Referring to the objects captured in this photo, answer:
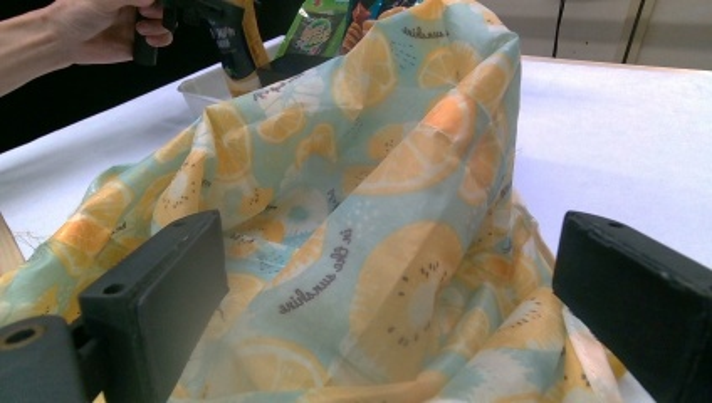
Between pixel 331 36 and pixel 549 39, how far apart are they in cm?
114.7

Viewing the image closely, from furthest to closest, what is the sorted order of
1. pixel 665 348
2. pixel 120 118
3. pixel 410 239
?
pixel 120 118, pixel 410 239, pixel 665 348

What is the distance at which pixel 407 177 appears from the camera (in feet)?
0.332

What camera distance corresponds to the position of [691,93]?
0.324 metres

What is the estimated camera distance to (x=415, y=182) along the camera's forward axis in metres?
0.101

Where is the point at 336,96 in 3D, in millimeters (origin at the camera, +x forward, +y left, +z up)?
(207, 11, 59)

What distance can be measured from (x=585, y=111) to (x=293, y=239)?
285 mm

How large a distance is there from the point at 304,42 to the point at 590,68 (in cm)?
34.9

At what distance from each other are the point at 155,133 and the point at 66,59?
111mm

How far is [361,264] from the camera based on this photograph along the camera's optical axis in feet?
0.323

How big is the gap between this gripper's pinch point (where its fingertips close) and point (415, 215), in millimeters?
16

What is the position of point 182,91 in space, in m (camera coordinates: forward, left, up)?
(0.431, 0.206, 0.130)

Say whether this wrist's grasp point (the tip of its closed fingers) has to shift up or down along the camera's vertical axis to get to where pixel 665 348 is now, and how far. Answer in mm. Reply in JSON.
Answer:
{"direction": "down", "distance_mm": 20}

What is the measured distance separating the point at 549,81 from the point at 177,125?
0.437m

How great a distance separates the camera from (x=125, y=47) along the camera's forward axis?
38.9 cm

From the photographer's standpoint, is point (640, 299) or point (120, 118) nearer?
point (640, 299)

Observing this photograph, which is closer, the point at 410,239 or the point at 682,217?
the point at 410,239

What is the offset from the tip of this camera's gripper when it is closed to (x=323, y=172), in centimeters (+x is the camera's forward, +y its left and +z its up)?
(12.7, 3.0, 2.5)

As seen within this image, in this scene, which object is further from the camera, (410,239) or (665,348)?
(410,239)

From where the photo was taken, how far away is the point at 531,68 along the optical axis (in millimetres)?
413

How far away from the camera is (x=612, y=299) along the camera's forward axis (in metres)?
0.077

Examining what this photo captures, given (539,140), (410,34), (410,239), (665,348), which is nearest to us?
(665,348)

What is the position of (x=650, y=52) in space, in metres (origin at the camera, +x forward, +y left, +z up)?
(1.216, -0.990, 0.497)

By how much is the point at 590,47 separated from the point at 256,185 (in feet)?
4.877

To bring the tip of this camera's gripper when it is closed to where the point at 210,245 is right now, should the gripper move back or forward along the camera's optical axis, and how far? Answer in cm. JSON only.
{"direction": "back", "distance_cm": 2.8}

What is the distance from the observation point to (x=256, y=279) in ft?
0.733

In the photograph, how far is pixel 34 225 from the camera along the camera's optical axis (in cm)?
33.6
